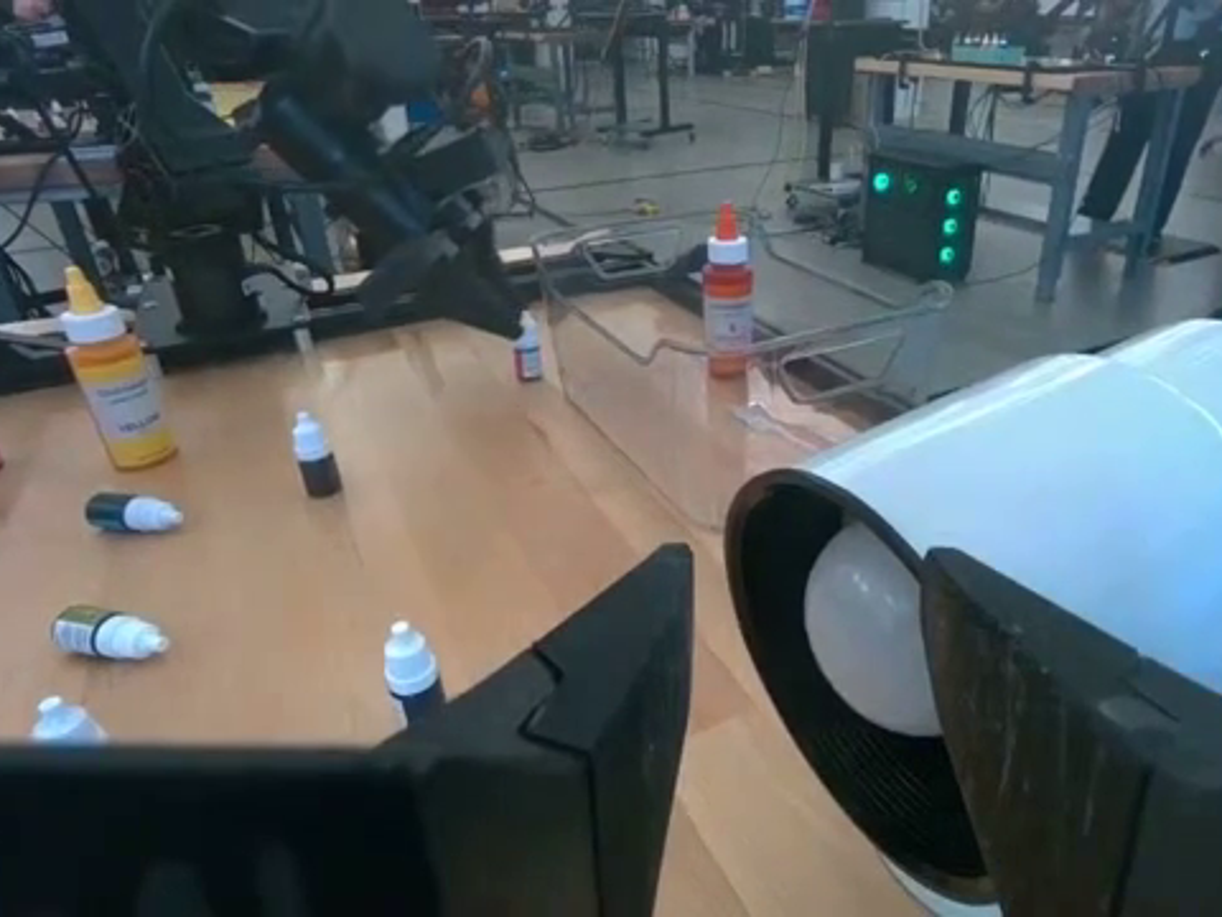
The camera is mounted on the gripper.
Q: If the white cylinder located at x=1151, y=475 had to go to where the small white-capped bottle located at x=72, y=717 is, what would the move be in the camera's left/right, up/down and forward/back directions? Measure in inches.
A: left by 11.9, down by 3.1, forward by 3.2
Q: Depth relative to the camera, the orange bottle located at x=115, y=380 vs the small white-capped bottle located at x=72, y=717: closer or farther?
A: farther
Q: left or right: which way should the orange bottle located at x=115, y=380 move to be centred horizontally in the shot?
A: right
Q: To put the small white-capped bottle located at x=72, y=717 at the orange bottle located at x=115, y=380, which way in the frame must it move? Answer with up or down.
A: up
